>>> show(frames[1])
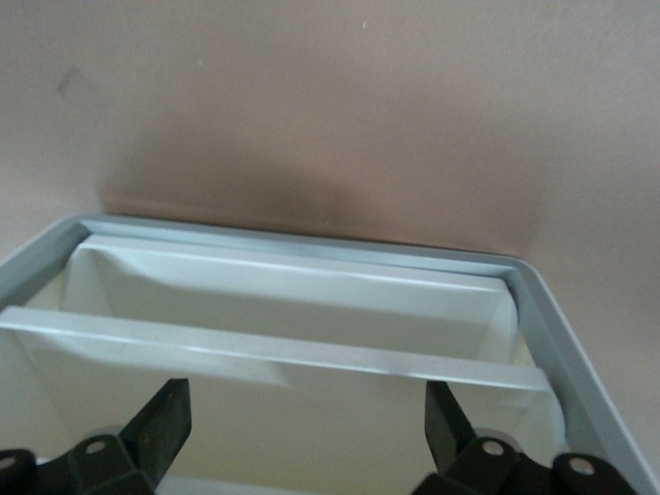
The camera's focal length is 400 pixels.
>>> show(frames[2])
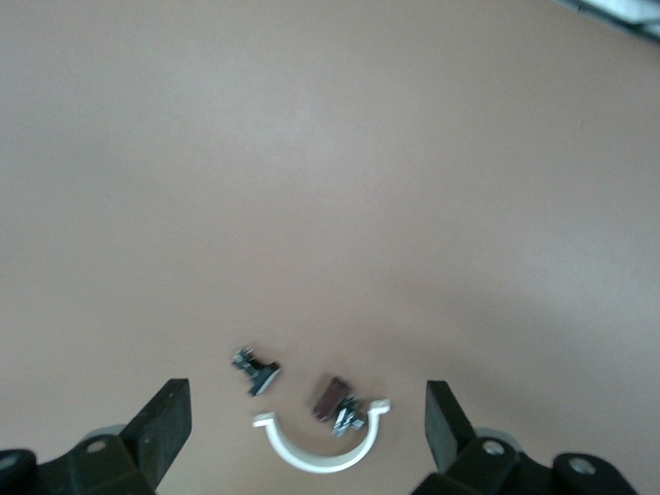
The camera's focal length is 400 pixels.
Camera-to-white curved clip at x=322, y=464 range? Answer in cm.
It's about 59.2 cm away.
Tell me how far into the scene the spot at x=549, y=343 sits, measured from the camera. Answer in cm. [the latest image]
About 54.8 cm.
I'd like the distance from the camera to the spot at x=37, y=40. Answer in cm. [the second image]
Somewhere near 57.9 cm.
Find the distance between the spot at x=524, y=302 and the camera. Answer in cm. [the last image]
54.6 cm.
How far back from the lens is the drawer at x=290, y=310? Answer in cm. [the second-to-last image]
Approximately 24.3 cm.
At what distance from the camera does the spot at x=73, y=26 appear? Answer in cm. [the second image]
It's about 57.1 cm away.
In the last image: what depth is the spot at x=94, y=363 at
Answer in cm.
Close to 63.0 cm.
